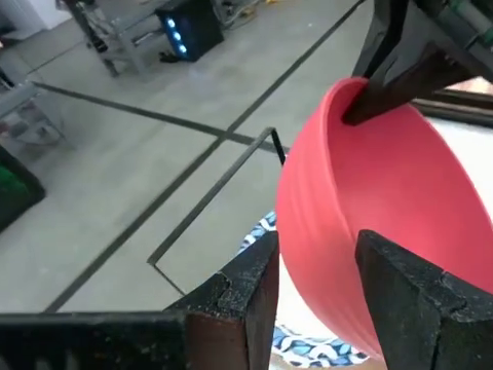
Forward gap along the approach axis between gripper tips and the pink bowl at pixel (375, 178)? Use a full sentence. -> Depth-wise, along the approach, the pink bowl at pixel (375, 178) lies in front of the fingers by 106 millimeters.
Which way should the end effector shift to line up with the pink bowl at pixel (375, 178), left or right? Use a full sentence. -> To bring the tool in line with the pink bowl at pixel (375, 178), nudge it right.
